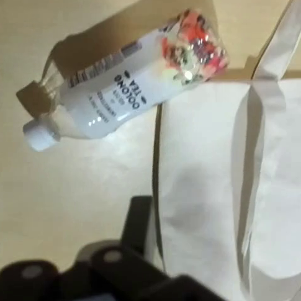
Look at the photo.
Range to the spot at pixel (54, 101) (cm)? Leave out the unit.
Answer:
44.7
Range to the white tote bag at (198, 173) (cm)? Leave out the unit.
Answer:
53.5
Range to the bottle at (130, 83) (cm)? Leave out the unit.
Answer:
42.1
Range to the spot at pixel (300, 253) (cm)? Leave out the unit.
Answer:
57.4
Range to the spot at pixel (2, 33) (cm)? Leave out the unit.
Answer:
44.2
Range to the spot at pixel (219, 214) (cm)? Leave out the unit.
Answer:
55.8
